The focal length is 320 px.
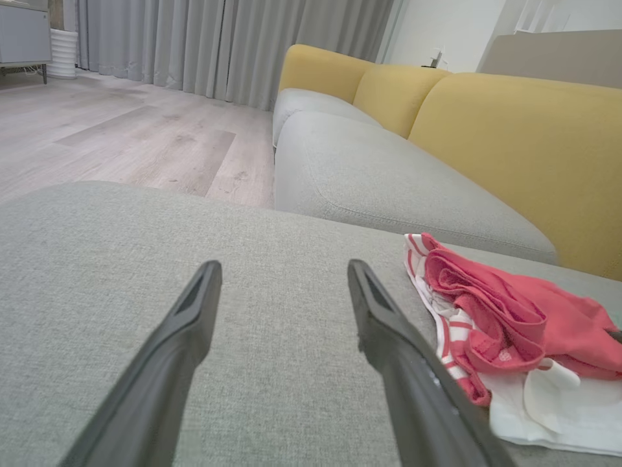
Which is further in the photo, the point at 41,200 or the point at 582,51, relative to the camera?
the point at 582,51

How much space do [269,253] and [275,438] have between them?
6.41 inches

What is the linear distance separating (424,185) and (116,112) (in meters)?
2.03

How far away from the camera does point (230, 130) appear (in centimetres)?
226.9

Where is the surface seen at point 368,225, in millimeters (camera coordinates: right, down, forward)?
(101, -14, 574)

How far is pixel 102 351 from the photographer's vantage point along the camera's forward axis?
0.520 feet

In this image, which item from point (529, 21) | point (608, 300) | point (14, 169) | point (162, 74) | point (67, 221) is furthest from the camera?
point (162, 74)

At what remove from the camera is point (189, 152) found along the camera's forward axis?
1.61 metres

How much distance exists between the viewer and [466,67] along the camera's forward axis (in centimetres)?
176.9

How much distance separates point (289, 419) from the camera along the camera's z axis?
0.508 ft

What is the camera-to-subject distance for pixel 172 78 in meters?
3.14

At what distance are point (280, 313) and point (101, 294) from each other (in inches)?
4.71

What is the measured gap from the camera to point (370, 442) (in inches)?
6.17

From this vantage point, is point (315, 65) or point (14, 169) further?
point (315, 65)

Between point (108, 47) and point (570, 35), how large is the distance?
3544 millimetres

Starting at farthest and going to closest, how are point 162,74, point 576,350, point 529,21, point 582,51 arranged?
point 162,74
point 529,21
point 582,51
point 576,350

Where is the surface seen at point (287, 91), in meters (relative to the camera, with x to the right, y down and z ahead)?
(-0.174, -1.050, 2.366)

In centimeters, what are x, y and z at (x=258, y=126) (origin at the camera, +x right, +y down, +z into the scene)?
(-43.1, -87.0, 257.3)

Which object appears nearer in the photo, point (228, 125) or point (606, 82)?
point (606, 82)

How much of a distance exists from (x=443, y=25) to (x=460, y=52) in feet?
1.30

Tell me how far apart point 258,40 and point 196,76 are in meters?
0.70

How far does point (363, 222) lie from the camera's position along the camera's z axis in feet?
1.86

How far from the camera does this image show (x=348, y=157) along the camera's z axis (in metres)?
0.78
